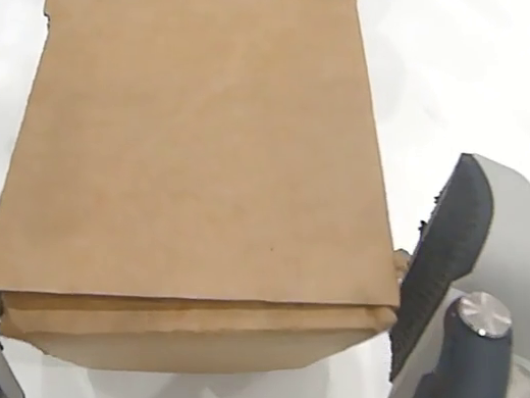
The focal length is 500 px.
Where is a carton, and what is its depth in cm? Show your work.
Pixel: (199, 154)
Edges: (7, 175), (385, 185)
Apparent span = √((385 - 7)² + (185 - 175)²) = 378 px
Actual span ≈ 7.7 cm
Depth = focal length × actual span / apparent span = 500 × 7.7 / 378 = 10.2 cm
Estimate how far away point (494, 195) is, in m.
0.090
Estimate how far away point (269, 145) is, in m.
0.104
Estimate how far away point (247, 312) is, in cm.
9.0
